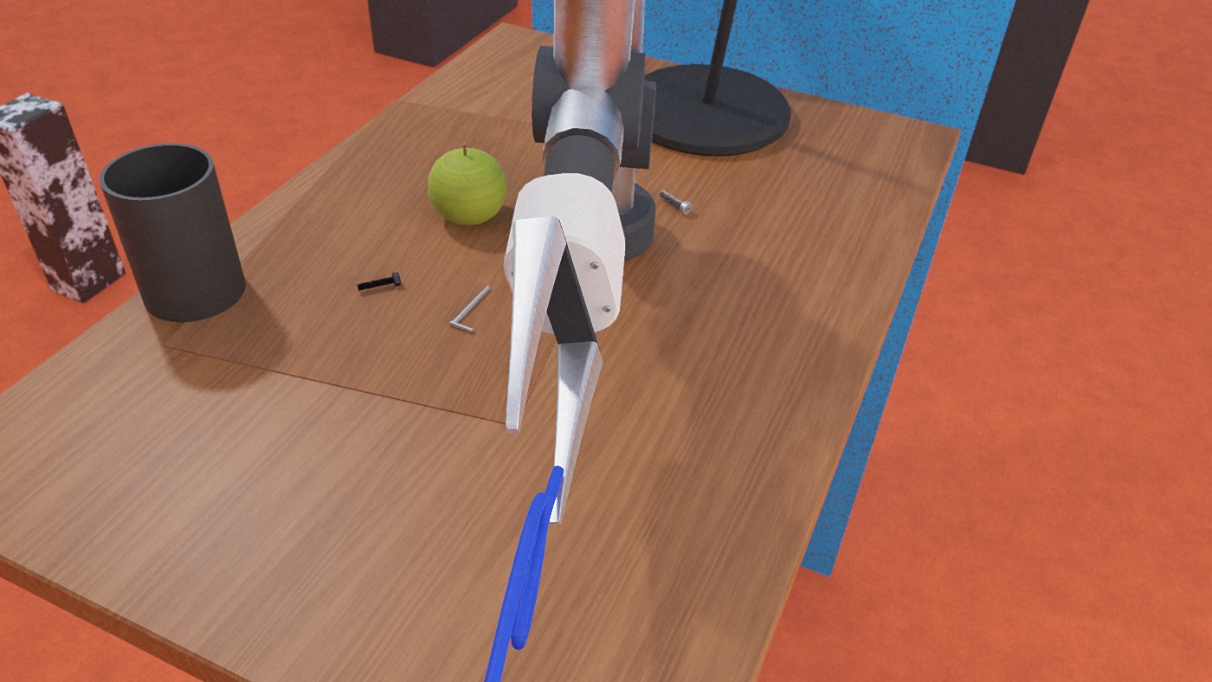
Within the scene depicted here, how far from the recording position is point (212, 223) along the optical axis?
0.677 m

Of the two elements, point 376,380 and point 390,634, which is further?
point 376,380

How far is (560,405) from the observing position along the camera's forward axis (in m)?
0.534

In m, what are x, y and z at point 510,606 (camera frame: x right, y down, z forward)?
(-0.040, 0.110, 0.401)

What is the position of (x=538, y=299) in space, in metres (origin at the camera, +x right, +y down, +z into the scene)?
(-0.032, -0.020, 0.466)

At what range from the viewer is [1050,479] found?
70.38 inches

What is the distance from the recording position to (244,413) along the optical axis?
2.109ft

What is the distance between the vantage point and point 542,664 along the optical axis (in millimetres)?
514

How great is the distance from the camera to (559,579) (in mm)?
554

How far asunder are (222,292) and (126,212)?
0.297 feet

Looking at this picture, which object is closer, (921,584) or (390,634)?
(390,634)

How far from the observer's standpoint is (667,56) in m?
1.161

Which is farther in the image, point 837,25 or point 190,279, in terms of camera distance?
point 837,25

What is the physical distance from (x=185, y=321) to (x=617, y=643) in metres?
0.404

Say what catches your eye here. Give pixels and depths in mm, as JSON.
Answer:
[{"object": "mug", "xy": [174, 230], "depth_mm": 657}]

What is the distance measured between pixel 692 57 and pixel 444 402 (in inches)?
25.85

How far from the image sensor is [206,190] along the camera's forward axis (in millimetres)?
662

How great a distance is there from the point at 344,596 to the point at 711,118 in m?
0.583
